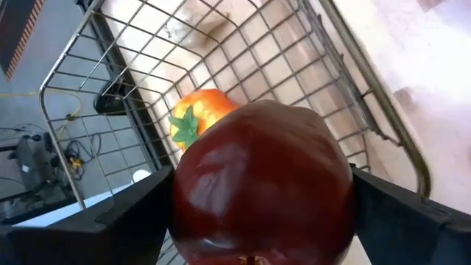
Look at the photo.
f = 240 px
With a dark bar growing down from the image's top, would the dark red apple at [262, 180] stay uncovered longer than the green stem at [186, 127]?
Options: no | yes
yes
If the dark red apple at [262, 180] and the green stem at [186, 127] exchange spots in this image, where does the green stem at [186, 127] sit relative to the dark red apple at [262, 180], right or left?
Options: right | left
right
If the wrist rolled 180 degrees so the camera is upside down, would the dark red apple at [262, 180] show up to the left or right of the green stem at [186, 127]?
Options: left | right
left
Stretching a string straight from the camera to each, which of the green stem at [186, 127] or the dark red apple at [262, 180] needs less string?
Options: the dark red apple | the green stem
the dark red apple
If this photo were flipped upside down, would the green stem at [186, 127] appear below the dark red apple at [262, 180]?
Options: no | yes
yes
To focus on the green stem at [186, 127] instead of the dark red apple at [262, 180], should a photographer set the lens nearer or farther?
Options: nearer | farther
farther
